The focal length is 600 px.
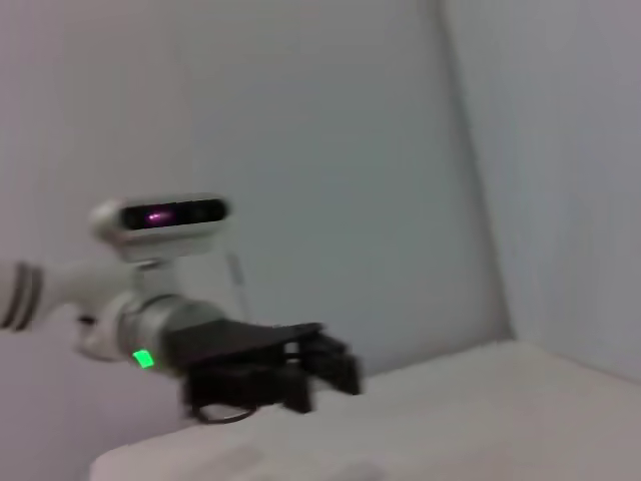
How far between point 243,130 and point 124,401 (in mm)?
387

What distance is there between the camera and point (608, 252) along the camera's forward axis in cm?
70.3

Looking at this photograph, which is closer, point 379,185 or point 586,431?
point 586,431

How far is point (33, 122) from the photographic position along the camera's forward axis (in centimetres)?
73.3

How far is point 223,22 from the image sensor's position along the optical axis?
796 millimetres

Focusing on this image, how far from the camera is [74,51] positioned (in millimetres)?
740

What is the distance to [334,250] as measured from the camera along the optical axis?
0.855 meters

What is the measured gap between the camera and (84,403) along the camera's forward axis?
78.0 cm

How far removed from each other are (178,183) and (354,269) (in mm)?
268

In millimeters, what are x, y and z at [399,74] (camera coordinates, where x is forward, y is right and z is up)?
(873, 103, 241)

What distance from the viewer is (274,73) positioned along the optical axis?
82.2cm

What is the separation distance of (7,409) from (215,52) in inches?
20.47

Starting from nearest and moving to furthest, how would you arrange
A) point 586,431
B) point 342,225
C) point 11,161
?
point 586,431 → point 11,161 → point 342,225

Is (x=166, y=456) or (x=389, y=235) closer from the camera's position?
(x=166, y=456)

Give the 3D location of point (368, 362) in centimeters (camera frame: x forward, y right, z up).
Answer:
(89.9, 6.1, -17.7)

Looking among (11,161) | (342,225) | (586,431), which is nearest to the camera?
(586,431)

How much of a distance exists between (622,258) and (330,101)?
42.2 cm

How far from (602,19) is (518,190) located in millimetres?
268

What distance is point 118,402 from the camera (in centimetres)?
78.9

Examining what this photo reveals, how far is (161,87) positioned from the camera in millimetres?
781

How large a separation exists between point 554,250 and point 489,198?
0.148m

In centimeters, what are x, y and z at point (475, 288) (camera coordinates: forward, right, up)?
(92.7, 22.6, -6.9)
